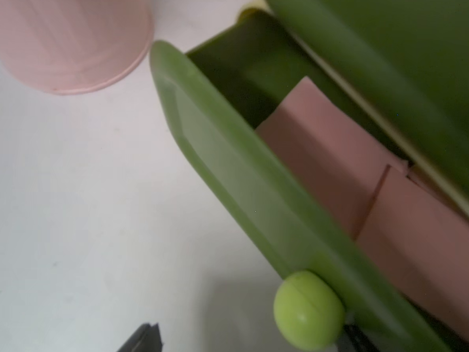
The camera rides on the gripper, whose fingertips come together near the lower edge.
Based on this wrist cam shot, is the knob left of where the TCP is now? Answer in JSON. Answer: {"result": false}
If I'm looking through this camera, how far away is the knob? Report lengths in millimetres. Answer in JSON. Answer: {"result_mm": 80}
